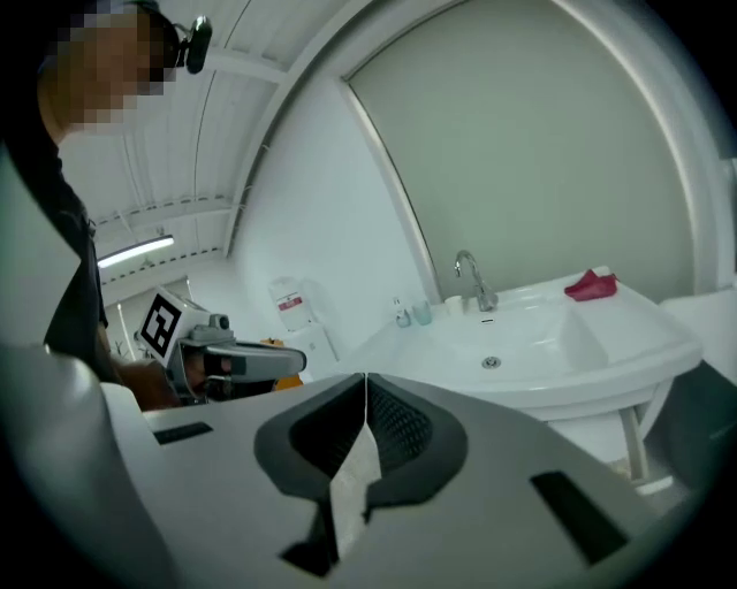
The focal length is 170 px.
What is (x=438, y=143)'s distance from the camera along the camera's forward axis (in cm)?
70.4

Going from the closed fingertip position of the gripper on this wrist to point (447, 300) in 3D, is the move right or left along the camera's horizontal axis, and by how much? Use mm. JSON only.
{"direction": "right", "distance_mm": 343}

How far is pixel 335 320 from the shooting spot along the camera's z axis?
4.463 feet

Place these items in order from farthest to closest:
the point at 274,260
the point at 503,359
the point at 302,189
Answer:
the point at 274,260, the point at 302,189, the point at 503,359

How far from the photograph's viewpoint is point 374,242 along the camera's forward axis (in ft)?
3.08

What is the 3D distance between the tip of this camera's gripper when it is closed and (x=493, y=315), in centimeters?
66.2

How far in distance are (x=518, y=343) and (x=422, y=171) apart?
3.033 feet

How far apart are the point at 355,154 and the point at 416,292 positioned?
33.69 inches

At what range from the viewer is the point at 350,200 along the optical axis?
958 mm

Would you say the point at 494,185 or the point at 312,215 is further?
the point at 312,215

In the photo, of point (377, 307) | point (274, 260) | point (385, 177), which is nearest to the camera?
point (385, 177)

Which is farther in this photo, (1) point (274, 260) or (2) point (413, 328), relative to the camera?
(1) point (274, 260)

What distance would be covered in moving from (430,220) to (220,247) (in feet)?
14.96

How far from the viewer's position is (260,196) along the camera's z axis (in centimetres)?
172.0

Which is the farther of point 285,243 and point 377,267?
point 285,243

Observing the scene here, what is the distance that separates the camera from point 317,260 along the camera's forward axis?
1306 millimetres

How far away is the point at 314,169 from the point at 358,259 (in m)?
0.76

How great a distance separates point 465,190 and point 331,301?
1.14m

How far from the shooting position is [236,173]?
169.2cm

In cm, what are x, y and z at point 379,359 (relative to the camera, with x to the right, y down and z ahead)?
(4.1, 25.8, 62.3)

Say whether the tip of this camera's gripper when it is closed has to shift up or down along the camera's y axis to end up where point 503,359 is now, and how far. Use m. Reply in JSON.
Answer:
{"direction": "down", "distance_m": 0.188}

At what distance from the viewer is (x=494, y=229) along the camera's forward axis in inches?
27.13

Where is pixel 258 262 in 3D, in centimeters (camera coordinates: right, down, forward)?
(-154.7, -39.5, 219.2)

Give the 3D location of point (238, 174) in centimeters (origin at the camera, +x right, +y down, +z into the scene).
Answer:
(-171.9, -155.2, 172.5)

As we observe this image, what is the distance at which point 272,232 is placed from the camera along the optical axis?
1704 mm

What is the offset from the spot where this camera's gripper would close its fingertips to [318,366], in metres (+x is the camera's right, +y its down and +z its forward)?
(-0.413, 0.583, 1.252)

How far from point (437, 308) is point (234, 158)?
263.8 centimetres
